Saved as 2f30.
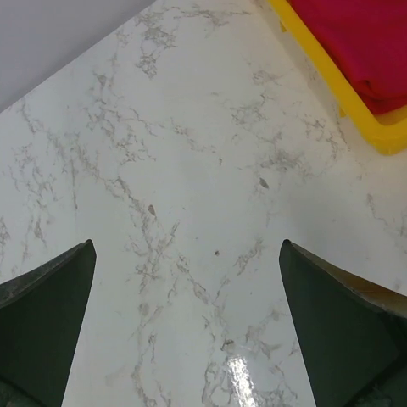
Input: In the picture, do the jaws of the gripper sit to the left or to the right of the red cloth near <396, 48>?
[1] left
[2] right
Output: [1]
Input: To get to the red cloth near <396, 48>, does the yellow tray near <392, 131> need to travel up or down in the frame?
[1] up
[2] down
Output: [1]
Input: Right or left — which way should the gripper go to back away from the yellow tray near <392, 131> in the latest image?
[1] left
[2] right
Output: [1]
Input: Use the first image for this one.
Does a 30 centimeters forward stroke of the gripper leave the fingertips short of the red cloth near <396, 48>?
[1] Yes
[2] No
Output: [2]
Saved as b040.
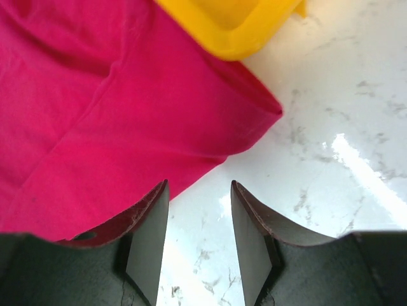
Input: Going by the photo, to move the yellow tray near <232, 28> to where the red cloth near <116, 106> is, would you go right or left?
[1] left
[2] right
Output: [1]
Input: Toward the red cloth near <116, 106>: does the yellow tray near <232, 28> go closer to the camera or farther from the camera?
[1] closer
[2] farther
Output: [2]
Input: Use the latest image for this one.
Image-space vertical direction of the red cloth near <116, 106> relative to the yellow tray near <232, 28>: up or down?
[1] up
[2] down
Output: [2]
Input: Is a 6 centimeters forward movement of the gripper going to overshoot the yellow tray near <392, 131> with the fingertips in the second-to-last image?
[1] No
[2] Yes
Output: [1]
